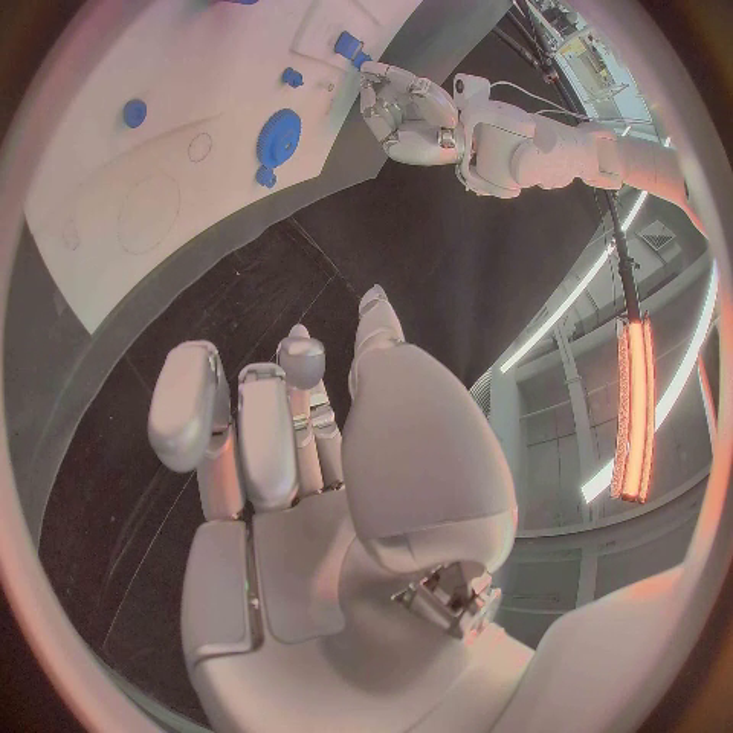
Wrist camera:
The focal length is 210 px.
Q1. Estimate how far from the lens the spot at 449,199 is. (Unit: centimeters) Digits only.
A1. 76.0

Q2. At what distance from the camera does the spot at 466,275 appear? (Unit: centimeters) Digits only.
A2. 91.5

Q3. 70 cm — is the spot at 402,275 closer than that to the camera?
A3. no

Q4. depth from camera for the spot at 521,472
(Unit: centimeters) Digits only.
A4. 188.8

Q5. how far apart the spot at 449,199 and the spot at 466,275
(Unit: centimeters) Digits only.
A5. 31.2

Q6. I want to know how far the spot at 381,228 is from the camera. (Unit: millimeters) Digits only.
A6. 848

